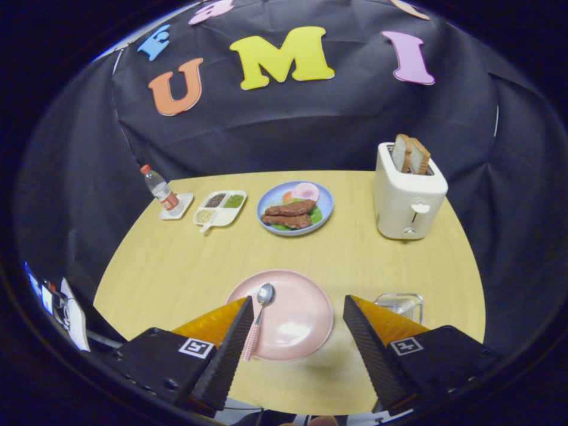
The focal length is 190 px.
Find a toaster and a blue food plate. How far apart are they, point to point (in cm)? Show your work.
Toaster: at (409, 194), depth ~ 29.9 cm
Blue food plate: at (272, 197), depth ~ 53.5 cm
Offset across the image ~ 27.6 cm
Depth offset = 53.5 - 29.9 = 23.6 cm
Total distance = sqrt(offset across the image**2 + depth offset**2) = sqrt(27.6**2 + 23.6**2) = 36.3 cm
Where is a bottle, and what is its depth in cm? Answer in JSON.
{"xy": [156, 182], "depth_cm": 46.7}
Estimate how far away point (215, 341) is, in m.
0.071
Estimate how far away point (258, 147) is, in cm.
70.9
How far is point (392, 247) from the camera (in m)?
0.389
